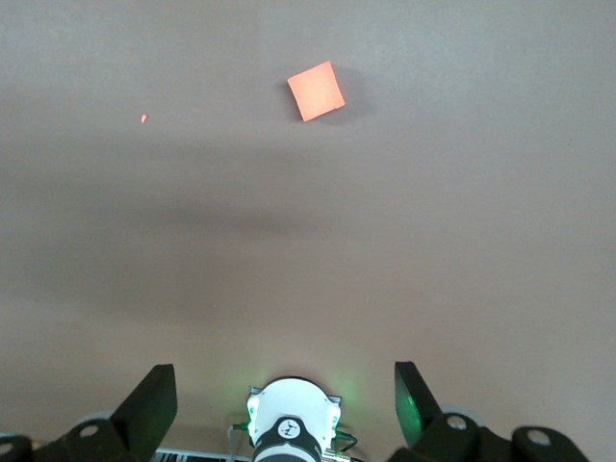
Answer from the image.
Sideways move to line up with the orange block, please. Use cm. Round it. right by 2 cm
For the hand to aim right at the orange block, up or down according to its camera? up
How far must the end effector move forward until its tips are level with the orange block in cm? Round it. 37 cm
